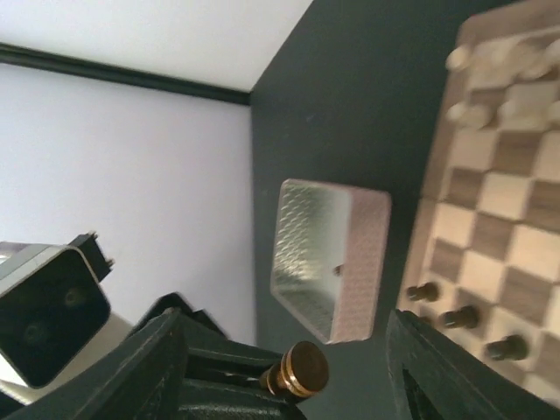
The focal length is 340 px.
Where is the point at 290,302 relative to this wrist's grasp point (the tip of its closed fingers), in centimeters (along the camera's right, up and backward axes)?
(1.7, -9.4, -38.4)

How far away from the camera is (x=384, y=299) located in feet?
1.207

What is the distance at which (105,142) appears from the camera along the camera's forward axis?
2.430 feet

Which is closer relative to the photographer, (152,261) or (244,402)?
(244,402)

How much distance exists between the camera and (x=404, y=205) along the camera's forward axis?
0.347m

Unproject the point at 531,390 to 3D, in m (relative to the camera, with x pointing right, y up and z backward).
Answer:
(0.158, -0.111, -0.210)

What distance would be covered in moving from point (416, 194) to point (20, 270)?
0.313m

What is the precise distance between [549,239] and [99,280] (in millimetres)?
250

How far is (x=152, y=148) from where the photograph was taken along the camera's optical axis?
0.779m

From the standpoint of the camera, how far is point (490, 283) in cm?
23.6

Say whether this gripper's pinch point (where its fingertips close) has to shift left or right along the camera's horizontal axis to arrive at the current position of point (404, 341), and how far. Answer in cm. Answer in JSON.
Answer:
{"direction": "right", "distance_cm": 2.8}

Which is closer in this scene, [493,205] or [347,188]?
[493,205]

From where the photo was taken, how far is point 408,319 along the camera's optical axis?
0.083 meters

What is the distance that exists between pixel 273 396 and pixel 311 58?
1.764 ft

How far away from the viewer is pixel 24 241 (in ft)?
2.141

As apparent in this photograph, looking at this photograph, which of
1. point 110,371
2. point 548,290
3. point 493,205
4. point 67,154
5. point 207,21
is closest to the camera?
point 110,371

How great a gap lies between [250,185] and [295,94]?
0.310m

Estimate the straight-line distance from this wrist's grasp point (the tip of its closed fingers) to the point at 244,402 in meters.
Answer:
0.044

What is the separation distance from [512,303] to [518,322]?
0.012 metres

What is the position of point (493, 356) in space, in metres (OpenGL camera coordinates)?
(0.132, -0.089, -0.206)

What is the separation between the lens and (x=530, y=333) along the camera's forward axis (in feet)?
0.692

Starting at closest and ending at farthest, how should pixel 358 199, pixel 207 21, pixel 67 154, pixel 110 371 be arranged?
1. pixel 110 371
2. pixel 358 199
3. pixel 207 21
4. pixel 67 154

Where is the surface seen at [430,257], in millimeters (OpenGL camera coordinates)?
(129, -39, -284)

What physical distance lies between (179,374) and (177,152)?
760 mm

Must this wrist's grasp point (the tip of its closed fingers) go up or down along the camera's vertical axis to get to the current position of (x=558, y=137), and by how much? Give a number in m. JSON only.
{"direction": "up", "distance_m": 0.077}

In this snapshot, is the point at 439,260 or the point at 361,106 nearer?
the point at 439,260

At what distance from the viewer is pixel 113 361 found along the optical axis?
0.065 meters
